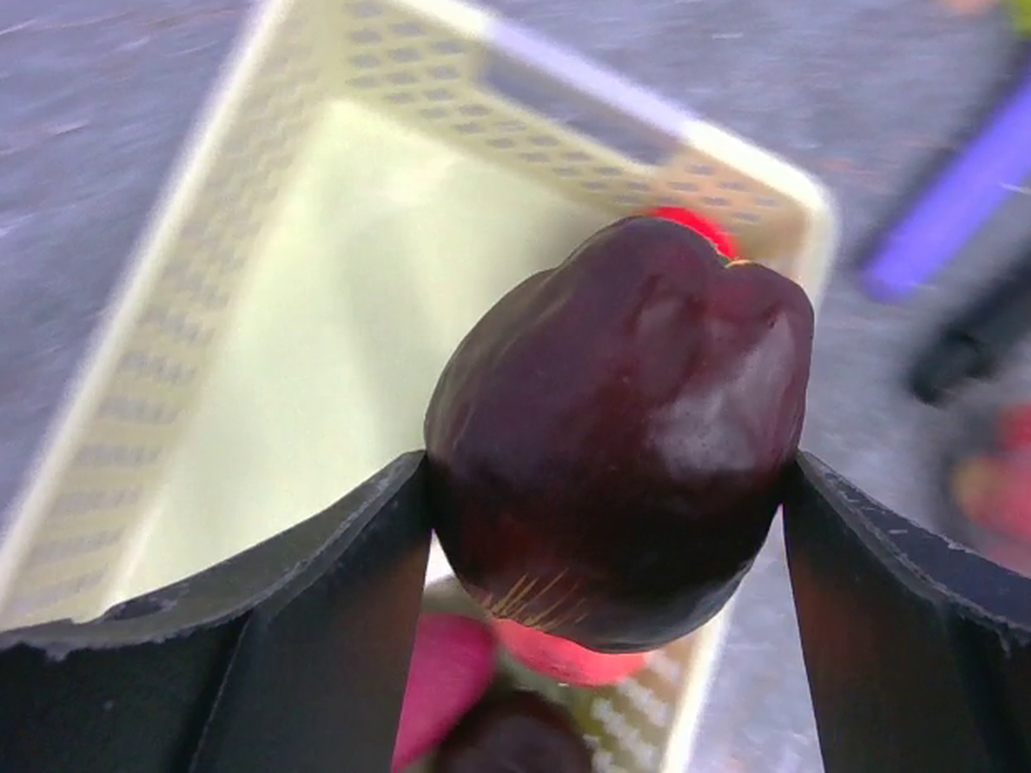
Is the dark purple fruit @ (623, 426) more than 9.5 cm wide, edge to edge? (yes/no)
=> No.
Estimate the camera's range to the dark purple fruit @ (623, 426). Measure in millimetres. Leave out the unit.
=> 113
